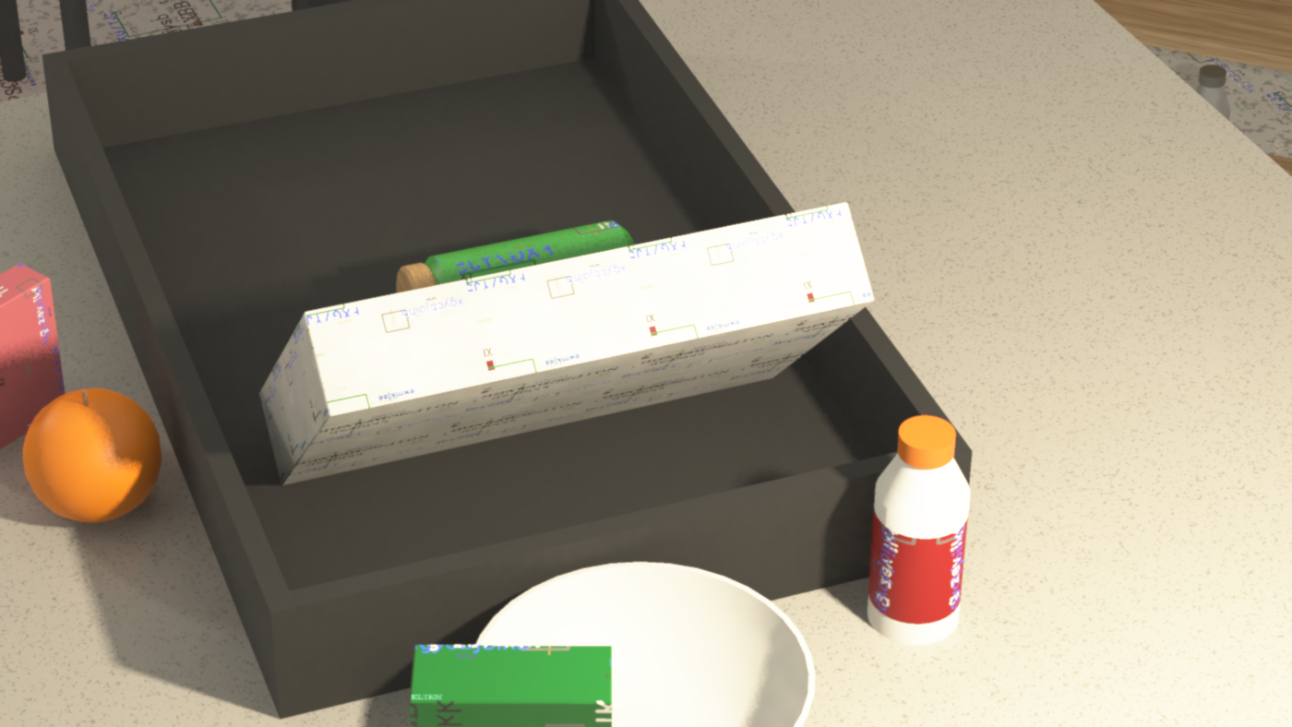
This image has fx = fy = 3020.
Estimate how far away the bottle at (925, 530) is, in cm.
160.8
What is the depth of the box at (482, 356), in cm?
174.9
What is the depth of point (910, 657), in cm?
165.0
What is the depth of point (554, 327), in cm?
161.3
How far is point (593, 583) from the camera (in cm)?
161.8
